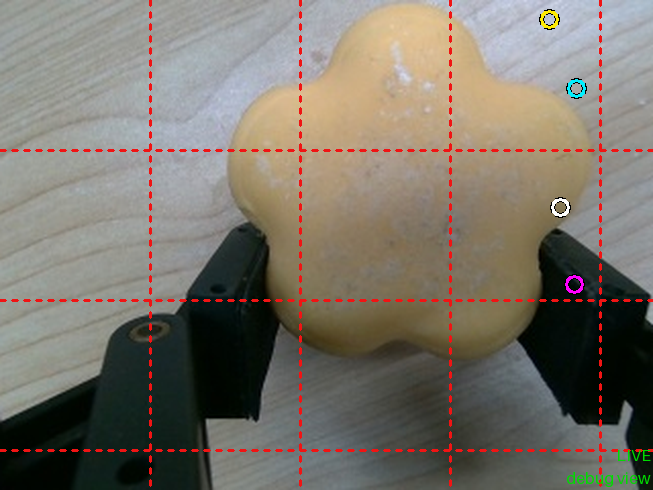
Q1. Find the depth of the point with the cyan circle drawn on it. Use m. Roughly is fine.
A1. about 0.10 metres

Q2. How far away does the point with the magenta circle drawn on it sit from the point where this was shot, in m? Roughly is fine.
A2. about 0.07 metres

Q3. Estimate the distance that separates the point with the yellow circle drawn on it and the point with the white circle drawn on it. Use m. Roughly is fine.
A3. about 0.05 metres

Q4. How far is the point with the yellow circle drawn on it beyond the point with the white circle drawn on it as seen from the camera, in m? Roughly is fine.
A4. about 0.02 metres

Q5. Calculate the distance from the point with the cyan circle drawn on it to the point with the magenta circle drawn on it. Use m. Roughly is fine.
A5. about 0.05 metres

